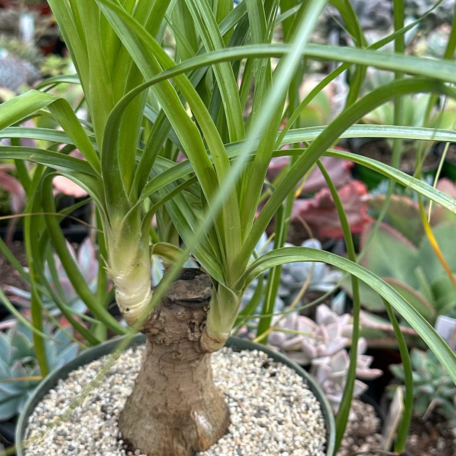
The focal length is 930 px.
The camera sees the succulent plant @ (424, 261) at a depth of 26.8 in.
